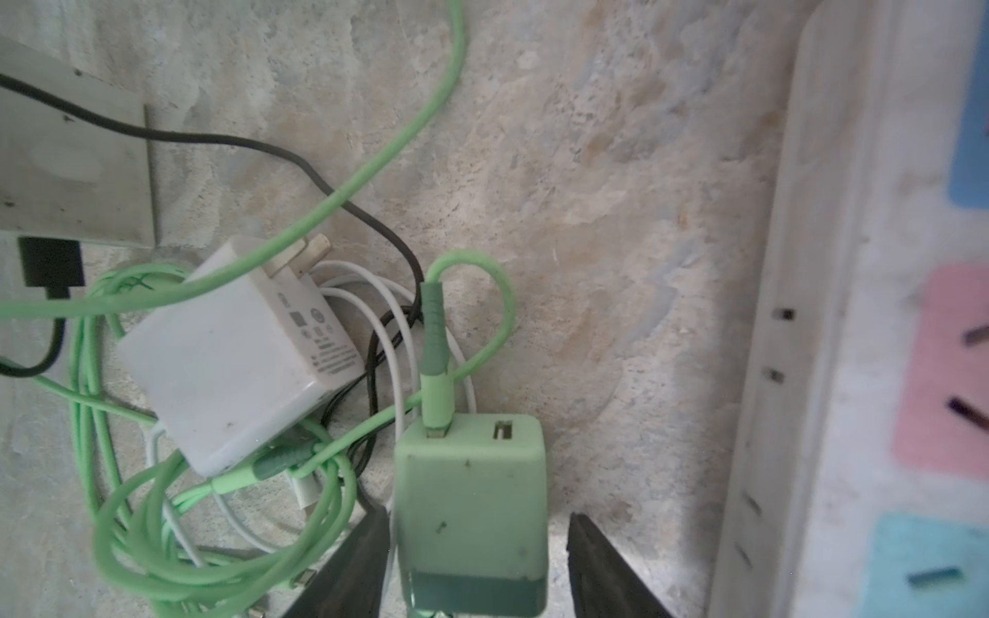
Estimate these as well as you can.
Which fits the blank to make this true, farther from or closer to: 'the power strip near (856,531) is ___ the camera than the white adapter'? closer to
Coming at the power strip from the side opposite the gripper: is that from the left or right in the image? right
Towing the power strip and the white adapter away from the lens together, is the power strip the trailing one? yes
Which direction, right or left, would the pale green charger plug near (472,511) need to go to end up on the other side of the power strip as seen by the camera? right
If this image were rotated 180 degrees, on which side of the white adapter would the pale green charger plug be, left or right? left
Pushing the white adapter from its right side in the image, would it travel toward the edge or the middle of the photo? the edge
